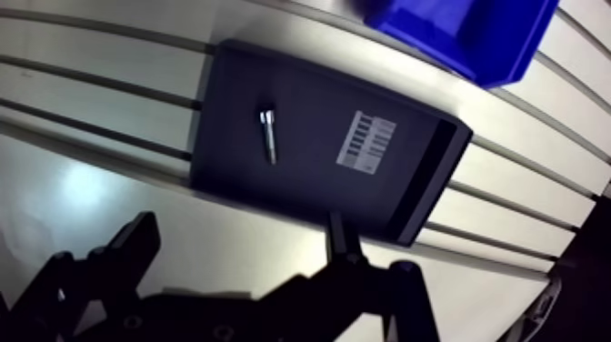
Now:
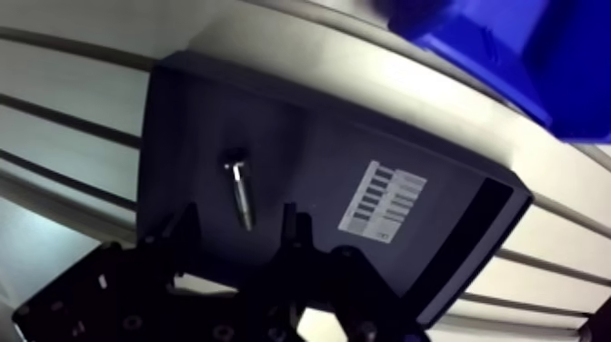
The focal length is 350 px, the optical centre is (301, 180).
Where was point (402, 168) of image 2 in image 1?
[378, 116]
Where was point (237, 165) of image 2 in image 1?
[269, 112]
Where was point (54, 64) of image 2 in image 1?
[126, 46]
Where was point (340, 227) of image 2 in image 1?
[337, 161]
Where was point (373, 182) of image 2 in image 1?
[359, 126]
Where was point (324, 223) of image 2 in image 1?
[325, 158]
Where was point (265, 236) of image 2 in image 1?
[284, 171]
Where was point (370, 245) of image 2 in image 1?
[359, 175]
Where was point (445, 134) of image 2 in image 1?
[406, 92]
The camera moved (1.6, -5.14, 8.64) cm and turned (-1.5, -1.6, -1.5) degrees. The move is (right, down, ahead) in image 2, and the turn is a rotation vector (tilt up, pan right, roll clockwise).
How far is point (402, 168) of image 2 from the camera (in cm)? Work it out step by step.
Same point in image 1: (378, 116)
Lens distortion: small
With the camera's turn undone = (378, 116) rotated by (1.5, 1.6, 1.5) degrees = (391, 108)
Parallax in y = 108 − 168 = -60 px
Pixels from centre = 108 − 180 = -72 px
Depth = (focal length × move down − pixels from centre × move ahead) / parallax = (350 × (-5.14) − (-72) × 8.64) / (-60) = (-1799 − (-622.08)) / (-60) = -1176.92 / (-60) = 19.6 cm
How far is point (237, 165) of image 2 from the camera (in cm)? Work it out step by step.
Same point in image 1: (269, 112)
Lens distortion: small
With the camera's turn undone = (269, 112) rotated by (1.5, 1.6, 1.5) degrees = (281, 102)
Parallax in y = 102 − 165 = -63 px
Pixels from centre = 102 − 180 = -78 px
Depth = (focal length × move down − pixels from centre × move ahead) / parallax = (350 × (-5.14) − (-78) × 8.64) / (-63) = (-1799 − (-673.92)) / (-63) = -1125.08 / (-63) = 17.9 cm
